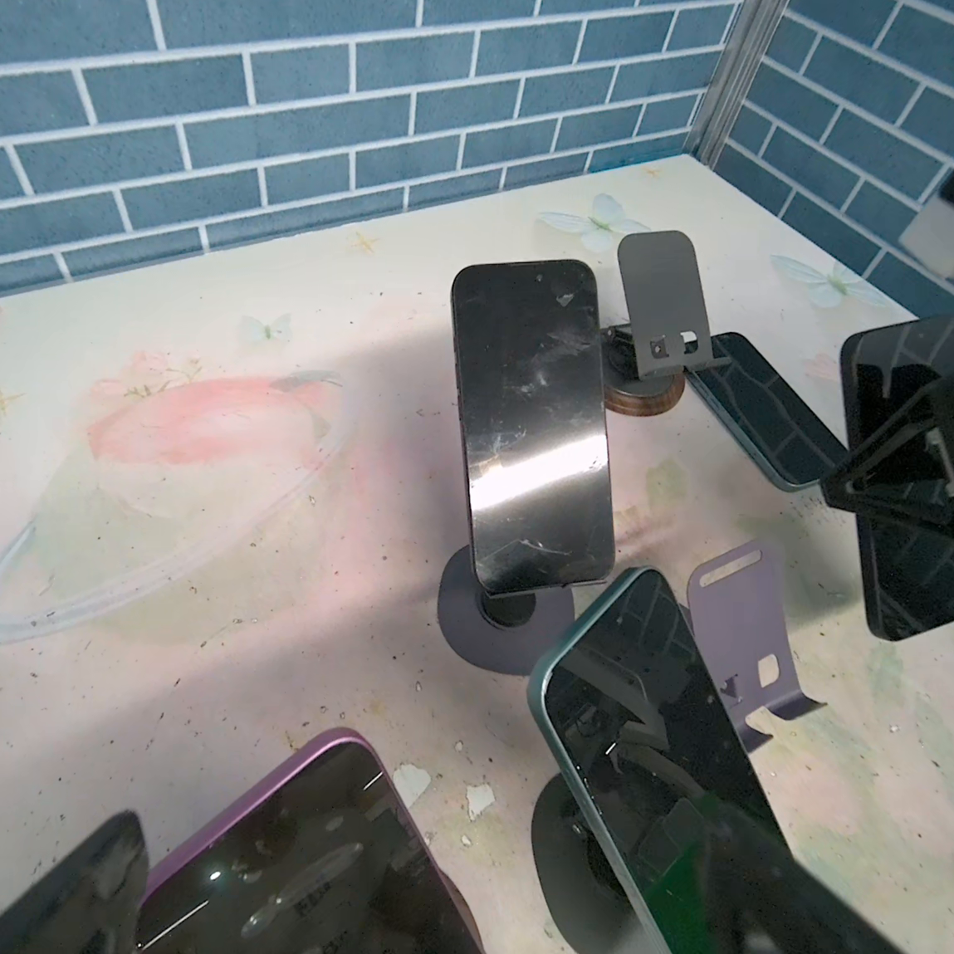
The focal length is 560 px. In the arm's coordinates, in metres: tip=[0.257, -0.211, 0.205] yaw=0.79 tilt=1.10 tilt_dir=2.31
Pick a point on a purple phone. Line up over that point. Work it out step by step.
Purple phone: at (306, 854)
Spot straight below the gripper: (383, 884)
Error right in the image ≈ -0.021 m
Error up in the image ≈ 0.006 m
Image right, in the arm's axes = (cos(yaw), sin(yaw)) = (cos(0.79), sin(0.79)) = (0.704, 0.710)
Image up, in the arm's axes = (-sin(yaw), cos(yaw)) = (-0.710, 0.704)
Move = error right · image right + error up · image up = -0.021 · (0.704, 0.710) + 0.006 · (-0.710, 0.704) = (-0.019, -0.011) m
Target = tip + move = (0.257, -0.211) + (-0.019, -0.011) = (0.238, -0.222) m
Distance to move = √((-0.019)² + (-0.011)²) = 0.022 m
Lined up already (within 0.02 m)? 0.022 ≥ 0.02, so no
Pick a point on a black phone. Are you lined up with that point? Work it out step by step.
Black phone: at (918, 578)
Spot straight below the gripper: (383, 884)
Error right in the image ≈ 0.260 m
Error up in the image ≈ 0.118 m
Image right, in the arm's axes = (cos(yaw), sin(yaw)) = (cos(0.79), sin(0.79)) = (0.704, 0.710)
Image up, in the arm's axes = (-sin(yaw), cos(yaw)) = (-0.710, 0.704)
Move = error right · image right + error up · image up = 0.260 · (0.704, 0.710) + 0.118 · (-0.710, 0.704) = (0.099, 0.268) m
Target = tip + move = (0.257, -0.211) + (0.099, 0.268) = (0.356, 0.057) m
Distance to move = √(0.099² + 0.268²) = 0.286 m
Lined up (within 0.02 m)? 0.286 ≥ 0.02, so no
